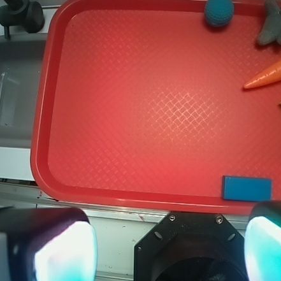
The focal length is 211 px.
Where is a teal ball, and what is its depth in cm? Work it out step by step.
Position in the image: (220, 9)
Edge pixels: (205, 10), (234, 10)
Span in pixels = 234 − 205 = 29 px
Physical span ≈ 3.9 cm
Depth = focal length × physical span ÷ span in pixels = 211 × 3.9 ÷ 29 = 28.4 cm
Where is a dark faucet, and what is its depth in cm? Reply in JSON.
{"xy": [14, 12], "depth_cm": 27.1}
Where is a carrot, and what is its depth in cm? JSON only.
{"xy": [280, 69], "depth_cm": 26.6}
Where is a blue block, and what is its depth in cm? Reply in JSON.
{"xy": [247, 188], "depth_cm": 25.8}
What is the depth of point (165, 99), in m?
0.283
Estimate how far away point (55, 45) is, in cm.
28.9
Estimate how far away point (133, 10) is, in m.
0.297
